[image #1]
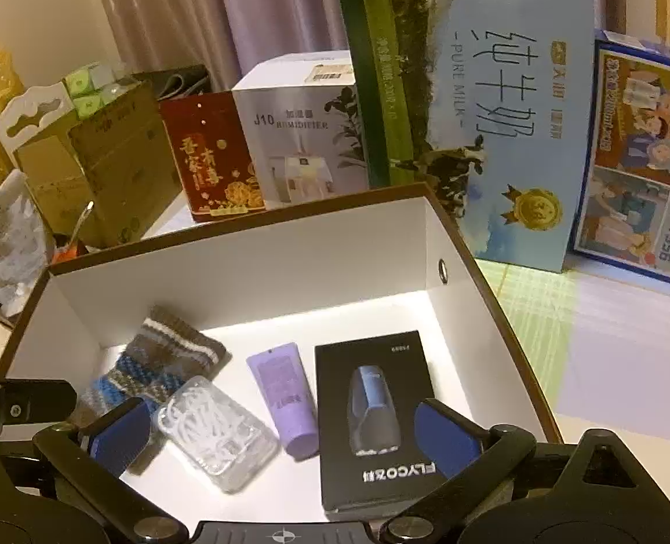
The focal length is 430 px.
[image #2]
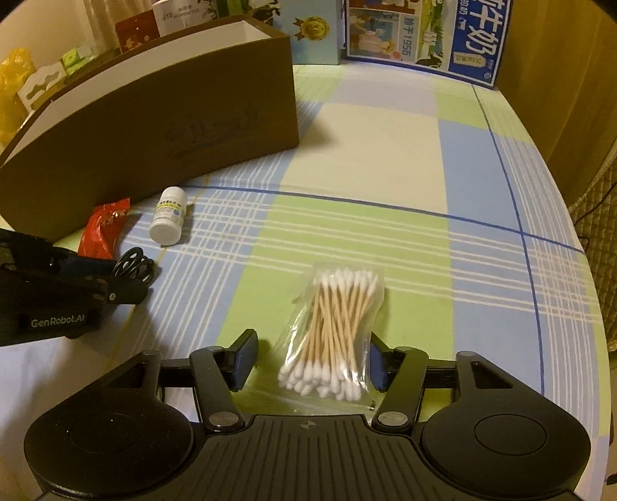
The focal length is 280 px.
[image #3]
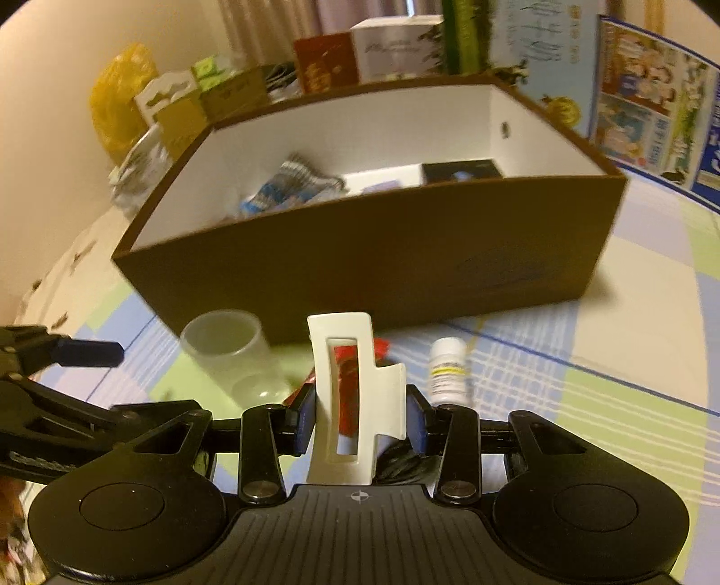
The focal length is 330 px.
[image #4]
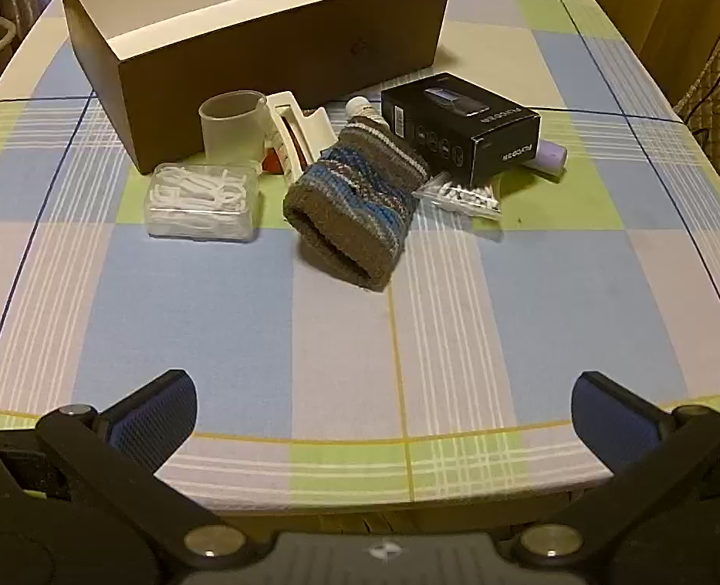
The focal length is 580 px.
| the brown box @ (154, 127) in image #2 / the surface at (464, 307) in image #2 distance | 28 centimeters |
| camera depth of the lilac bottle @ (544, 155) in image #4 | 50 centimeters |
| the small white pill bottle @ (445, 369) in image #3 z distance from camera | 20 centimeters |
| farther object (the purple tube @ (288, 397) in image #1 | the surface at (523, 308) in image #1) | the surface at (523, 308) in image #1 |
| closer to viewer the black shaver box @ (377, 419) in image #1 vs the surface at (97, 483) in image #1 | the surface at (97, 483) in image #1 |
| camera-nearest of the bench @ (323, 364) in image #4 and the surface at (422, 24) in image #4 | the bench @ (323, 364) in image #4 |
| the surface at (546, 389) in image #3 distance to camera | 20 centimeters |
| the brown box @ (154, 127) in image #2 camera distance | 20 centimeters |
